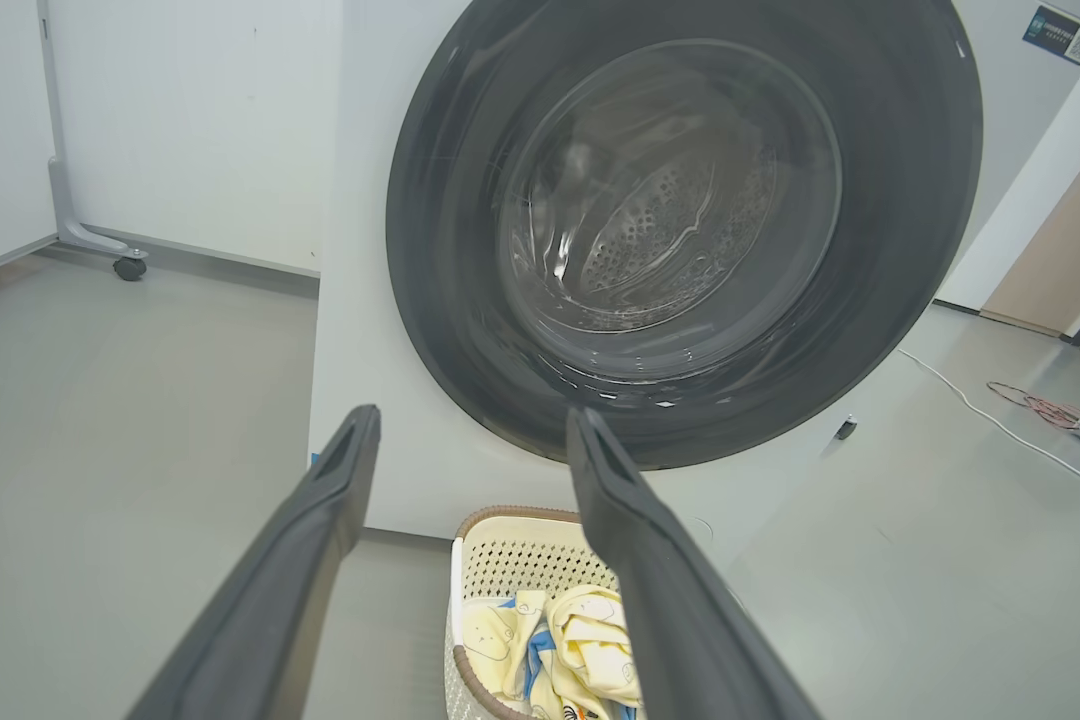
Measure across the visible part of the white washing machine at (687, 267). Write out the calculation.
True size ≈ 51.4 cm
Edges: (326, 240), (935, 287)
Apparent size = √((935 - 326)² + (287 - 240)²) = 611 px
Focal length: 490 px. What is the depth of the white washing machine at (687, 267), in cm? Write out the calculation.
Distance from the camera = focal length · true size / apparent size = 490 · 51.4 / 611 = 41.2 cm
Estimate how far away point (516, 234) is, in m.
0.443
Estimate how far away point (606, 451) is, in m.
0.092
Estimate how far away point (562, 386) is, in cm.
47.8
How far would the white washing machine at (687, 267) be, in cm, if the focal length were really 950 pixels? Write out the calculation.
Distance from the camera = focal length · true size / apparent size = 950 · 51.4 / 611 = 79.9 cm
